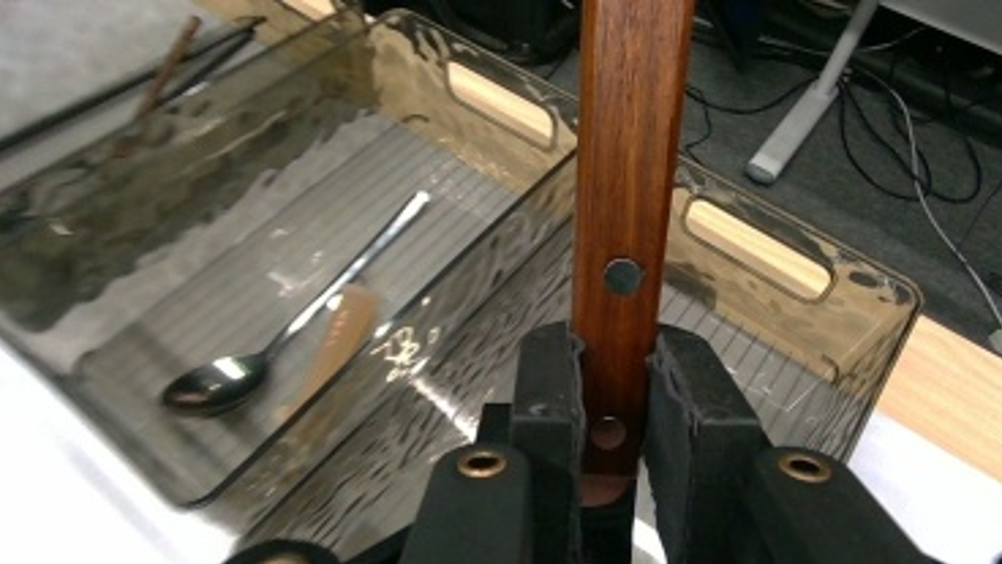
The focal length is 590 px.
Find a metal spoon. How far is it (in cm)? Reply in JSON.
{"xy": [216, 388], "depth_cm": 28.0}
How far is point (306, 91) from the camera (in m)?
0.349
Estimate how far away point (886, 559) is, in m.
0.054
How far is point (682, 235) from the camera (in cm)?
33.3
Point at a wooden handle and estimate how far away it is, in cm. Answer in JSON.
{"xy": [635, 31], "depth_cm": 7.5}
